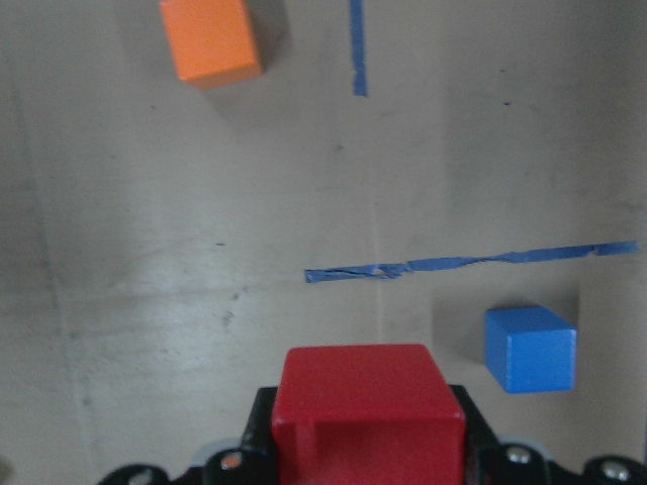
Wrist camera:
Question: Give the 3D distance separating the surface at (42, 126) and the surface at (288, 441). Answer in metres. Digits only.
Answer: 0.334

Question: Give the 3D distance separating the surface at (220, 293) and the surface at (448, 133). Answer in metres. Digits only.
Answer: 0.216

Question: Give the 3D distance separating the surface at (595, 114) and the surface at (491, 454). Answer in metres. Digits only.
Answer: 0.327

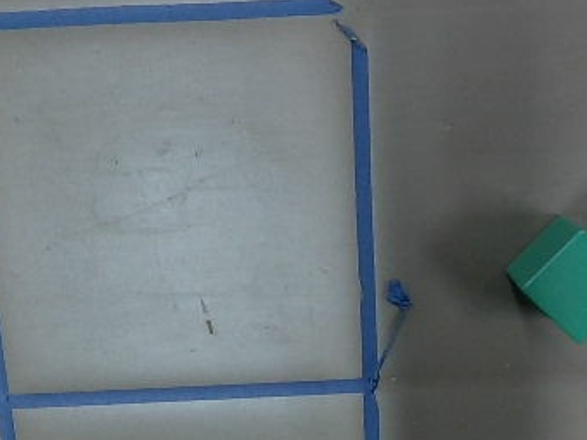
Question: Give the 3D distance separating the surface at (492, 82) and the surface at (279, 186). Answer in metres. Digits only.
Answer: 0.143

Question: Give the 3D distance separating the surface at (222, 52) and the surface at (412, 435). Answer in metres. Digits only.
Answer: 0.273

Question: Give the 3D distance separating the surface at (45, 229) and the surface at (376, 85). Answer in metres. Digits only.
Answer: 0.222

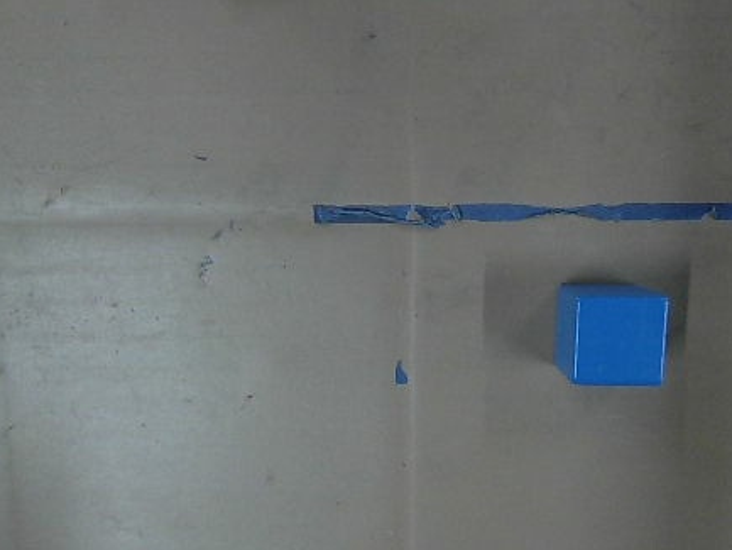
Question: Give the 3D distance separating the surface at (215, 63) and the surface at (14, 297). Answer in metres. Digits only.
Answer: 0.182

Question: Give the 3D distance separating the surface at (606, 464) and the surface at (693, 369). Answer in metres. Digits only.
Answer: 0.078

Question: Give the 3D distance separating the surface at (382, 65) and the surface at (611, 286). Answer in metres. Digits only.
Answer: 0.181

